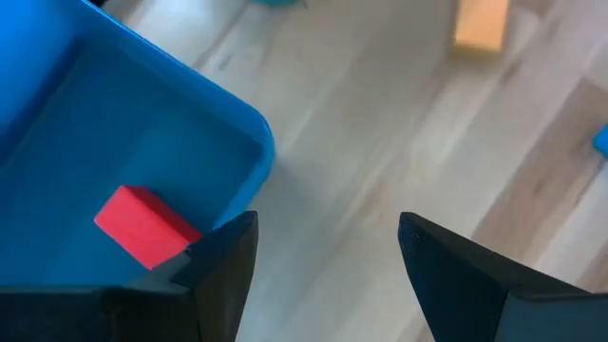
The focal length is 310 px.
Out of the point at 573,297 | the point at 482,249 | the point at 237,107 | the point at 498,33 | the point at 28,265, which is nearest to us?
the point at 573,297

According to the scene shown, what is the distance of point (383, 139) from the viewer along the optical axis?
21.3 cm

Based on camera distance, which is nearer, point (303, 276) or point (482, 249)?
point (482, 249)

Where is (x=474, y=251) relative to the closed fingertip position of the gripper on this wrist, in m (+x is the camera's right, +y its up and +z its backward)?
(0.032, 0.000, 0.034)

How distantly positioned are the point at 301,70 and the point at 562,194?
19.6 cm

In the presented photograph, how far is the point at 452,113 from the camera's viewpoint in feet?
0.693

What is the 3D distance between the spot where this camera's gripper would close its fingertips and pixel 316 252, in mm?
106

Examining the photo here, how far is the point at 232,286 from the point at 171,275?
0.020 meters

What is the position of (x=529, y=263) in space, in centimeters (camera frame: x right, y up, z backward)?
(14.7, -5.9, -20.0)

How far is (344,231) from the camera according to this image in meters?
0.209

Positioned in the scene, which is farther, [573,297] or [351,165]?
[351,165]

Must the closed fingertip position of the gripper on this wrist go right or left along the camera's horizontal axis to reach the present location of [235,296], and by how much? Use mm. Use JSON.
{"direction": "left", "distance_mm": 29}

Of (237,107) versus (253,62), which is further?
(253,62)

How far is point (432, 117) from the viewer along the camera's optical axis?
212mm

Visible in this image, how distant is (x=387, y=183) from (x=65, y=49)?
0.248m

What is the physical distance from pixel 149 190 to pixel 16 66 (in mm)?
115

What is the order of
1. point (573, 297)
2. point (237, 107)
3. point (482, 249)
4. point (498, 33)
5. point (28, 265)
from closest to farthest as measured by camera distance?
1. point (573, 297)
2. point (482, 249)
3. point (237, 107)
4. point (498, 33)
5. point (28, 265)

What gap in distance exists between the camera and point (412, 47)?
21.7cm

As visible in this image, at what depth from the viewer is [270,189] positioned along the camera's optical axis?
215 mm

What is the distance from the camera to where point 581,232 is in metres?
0.200

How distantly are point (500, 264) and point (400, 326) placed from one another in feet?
0.515

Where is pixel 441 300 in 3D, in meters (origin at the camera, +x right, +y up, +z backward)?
(0.035, -0.033, -0.080)

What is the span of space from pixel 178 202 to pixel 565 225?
263mm

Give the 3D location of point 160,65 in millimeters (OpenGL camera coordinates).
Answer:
(-99, 74, -208)

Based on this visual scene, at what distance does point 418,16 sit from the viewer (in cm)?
21.9

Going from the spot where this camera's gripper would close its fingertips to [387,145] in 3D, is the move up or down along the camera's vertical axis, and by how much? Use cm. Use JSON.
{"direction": "up", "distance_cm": 3.8}

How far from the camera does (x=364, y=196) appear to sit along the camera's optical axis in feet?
0.690
